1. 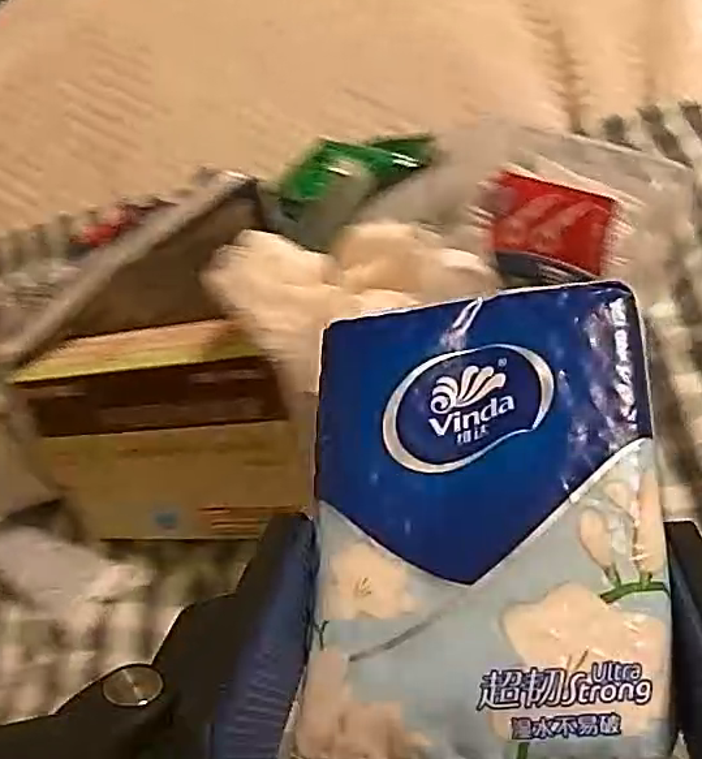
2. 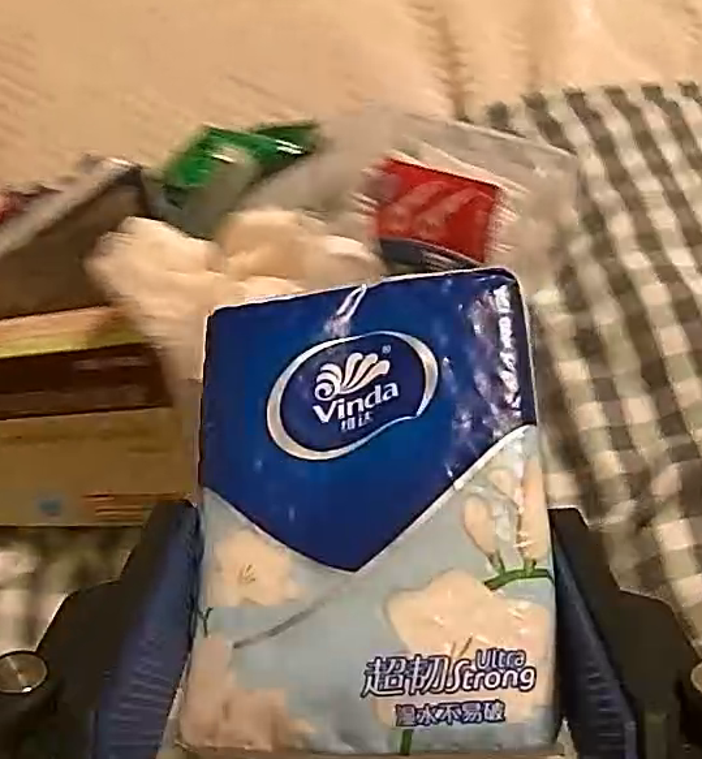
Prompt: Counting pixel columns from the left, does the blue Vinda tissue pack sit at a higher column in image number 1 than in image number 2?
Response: yes

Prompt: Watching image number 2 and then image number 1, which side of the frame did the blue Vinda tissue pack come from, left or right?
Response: left

